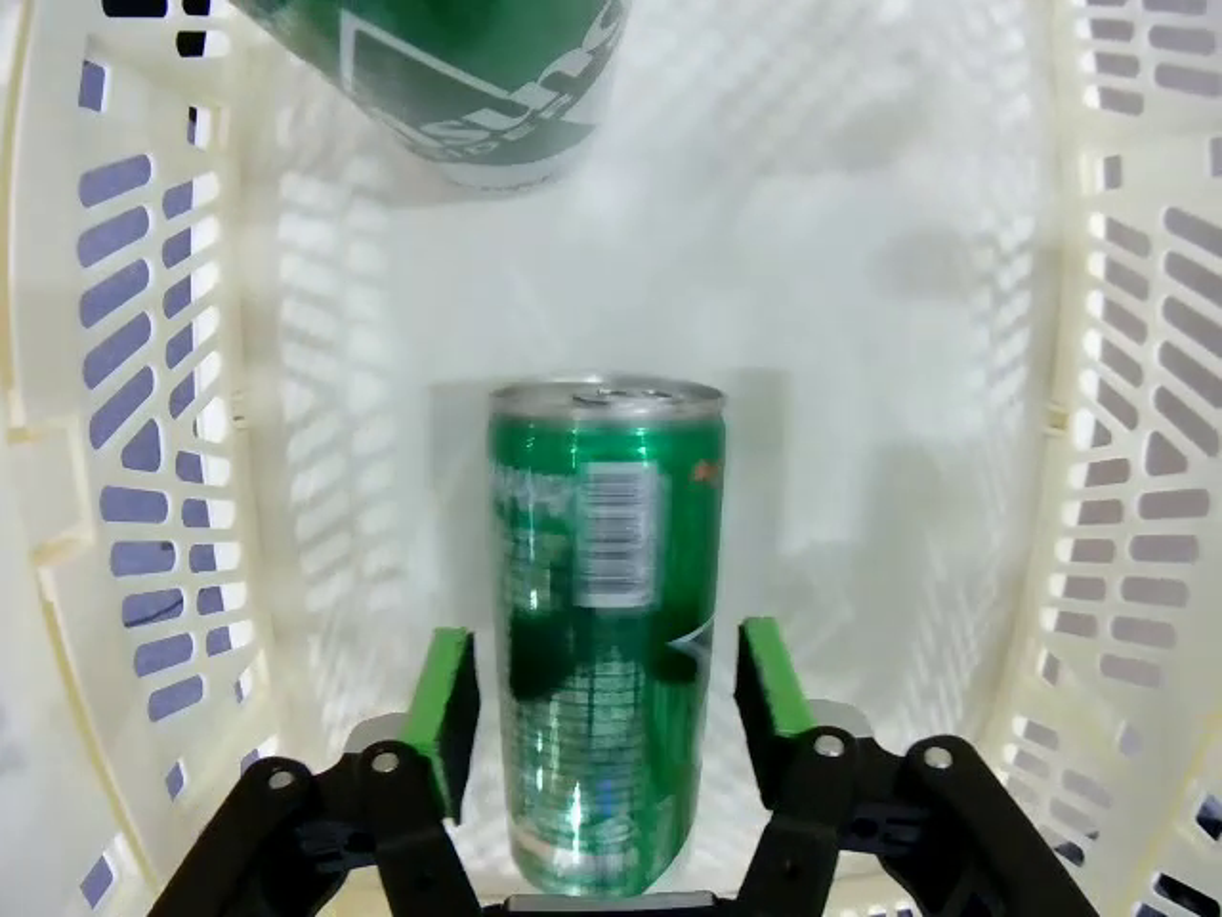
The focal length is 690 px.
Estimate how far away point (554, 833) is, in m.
0.138
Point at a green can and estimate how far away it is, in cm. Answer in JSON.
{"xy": [606, 612], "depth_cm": 12.7}
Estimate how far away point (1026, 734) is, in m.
0.188
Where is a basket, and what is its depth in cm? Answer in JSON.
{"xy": [1117, 383], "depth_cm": 15.1}
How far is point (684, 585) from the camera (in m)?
0.131
